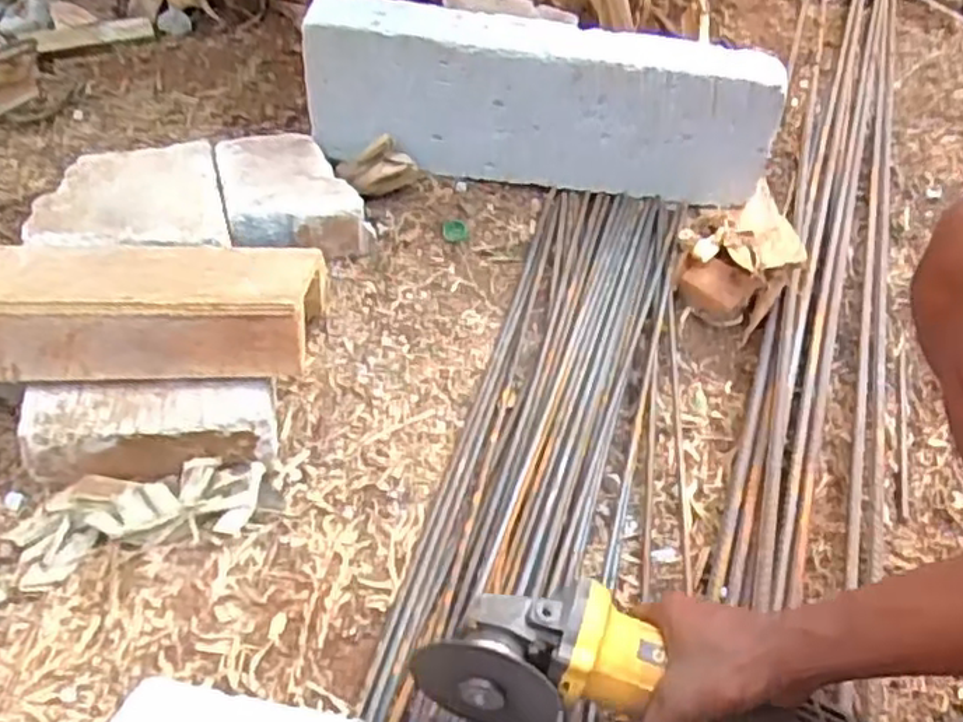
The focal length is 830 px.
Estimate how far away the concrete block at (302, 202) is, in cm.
103.8
